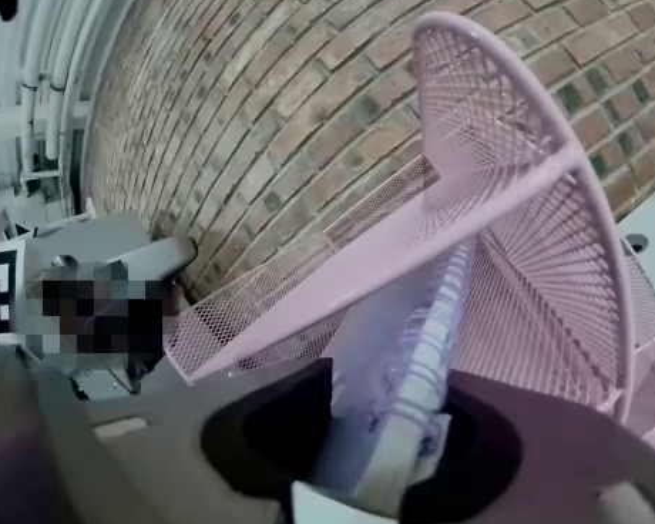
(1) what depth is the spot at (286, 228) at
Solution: Roughly 44.4 cm from the viewpoint.
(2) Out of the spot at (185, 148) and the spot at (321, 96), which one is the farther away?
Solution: the spot at (185, 148)
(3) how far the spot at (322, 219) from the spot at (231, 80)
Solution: Estimated: 37.8 cm.
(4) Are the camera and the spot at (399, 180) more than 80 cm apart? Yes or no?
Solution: no
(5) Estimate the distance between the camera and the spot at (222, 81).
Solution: Around 38.1 cm.
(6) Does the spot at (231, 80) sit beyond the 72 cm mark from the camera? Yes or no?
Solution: no
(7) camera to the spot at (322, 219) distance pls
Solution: I'd estimate 40.4 cm.
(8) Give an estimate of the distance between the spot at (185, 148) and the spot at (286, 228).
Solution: Somewhere around 38.0 cm.
